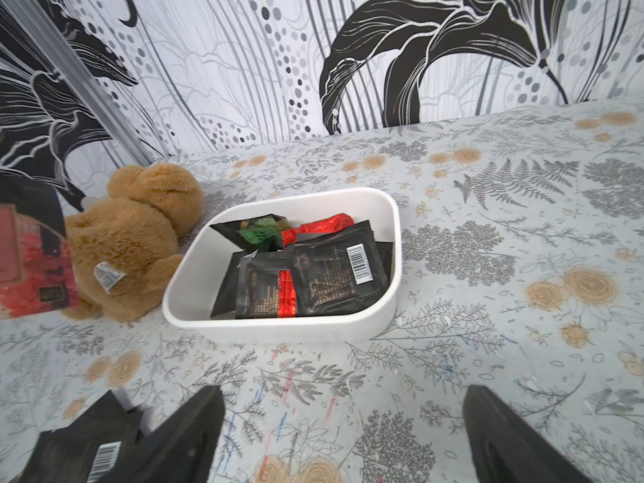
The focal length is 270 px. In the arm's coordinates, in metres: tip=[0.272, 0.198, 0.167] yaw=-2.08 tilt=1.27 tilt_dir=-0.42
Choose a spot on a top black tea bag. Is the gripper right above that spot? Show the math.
Top black tea bag: pixel (337, 273)
Where the gripper would land: (397, 476)
Offset right in the picture ~ -0.032 m
Offset up in the picture ~ 0.135 m
Picture right, in the arm's axes = (cos(yaw), sin(yaw)) = (cos(-2.08), sin(-2.08)) = (-0.487, -0.873)
Picture up, in the arm's axes = (-sin(yaw), cos(yaw)) = (0.873, -0.487)
Move = offset right * picture right + offset up * picture up = -0.032 * (-0.487, -0.873) + 0.135 * (0.873, -0.487) = (0.133, -0.038) m
New position = tip + move = (0.272, 0.198) + (0.133, -0.038) = (0.405, 0.160) m
Distance to move = sqrt(0.133**2 + (-0.038)**2) = 0.138 m
Lined up (within 0.02 m)? 0.138 >= 0.02, so no
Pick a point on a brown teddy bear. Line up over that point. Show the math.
Brown teddy bear: pixel (123, 236)
Where the gripper would land: (397, 476)
Offset right in the picture ~ -0.271 m
Offset up in the picture ~ 0.190 m
Picture right, in the arm's axes = (cos(yaw), sin(yaw)) = (cos(-2.08), sin(-2.08)) = (-0.487, -0.873)
Picture up, in the arm's axes = (-sin(yaw), cos(yaw)) = (0.873, -0.487)
Move = offset right * picture right + offset up * picture up = -0.271 * (-0.487, -0.873) + 0.190 * (0.873, -0.487) = (0.298, 0.144) m
New position = tip + move = (0.272, 0.198) + (0.298, 0.144) = (0.570, 0.342) m
Distance to move = sqrt(0.298**2 + 0.144**2) = 0.331 m
Already lined up (within 0.02 m)? 0.331 >= 0.02, so no
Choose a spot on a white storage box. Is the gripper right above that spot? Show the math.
White storage box: pixel (191, 292)
Where the gripper would land: (397, 476)
Offset right in the picture ~ -0.207 m
Offset up in the picture ~ 0.151 m
Picture right, in the arm's axes = (cos(yaw), sin(yaw)) = (cos(-2.08), sin(-2.08)) = (-0.487, -0.873)
Picture up, in the arm's axes = (-sin(yaw), cos(yaw)) = (0.873, -0.487)
Move = offset right * picture right + offset up * picture up = -0.207 * (-0.487, -0.873) + 0.151 * (0.873, -0.487) = (0.233, 0.107) m
New position = tip + move = (0.272, 0.198) + (0.233, 0.107) = (0.505, 0.305) m
Distance to move = sqrt(0.233**2 + 0.107**2) = 0.256 m
Lined up (within 0.02 m)? 0.256 >= 0.02, so no
